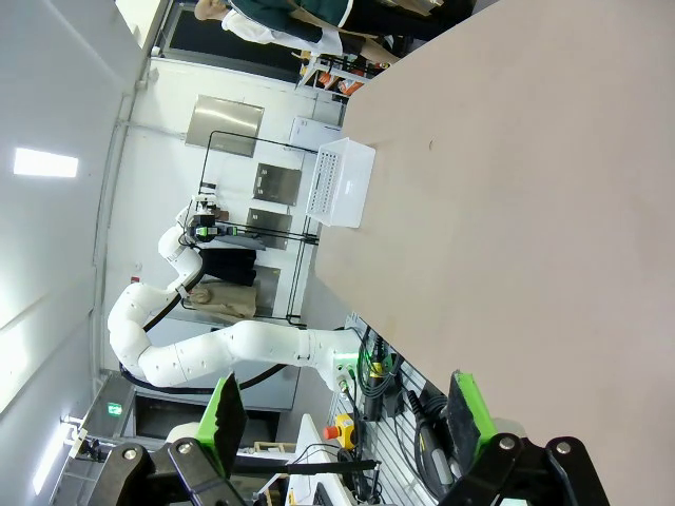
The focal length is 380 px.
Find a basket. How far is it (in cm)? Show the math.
Position in the image: (343, 185)
Endpoints: (332, 225), (349, 139)
Size in pixels = √((349 - 332)² + (225 - 139)²) = 88 px
True size ≈ 19.8 cm
Distance = focal length × true size / size in pixels = 380 × 19.8 / 88 = 85.5 cm
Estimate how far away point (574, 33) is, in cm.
32.6
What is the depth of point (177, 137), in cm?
364.3
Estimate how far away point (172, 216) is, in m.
3.786
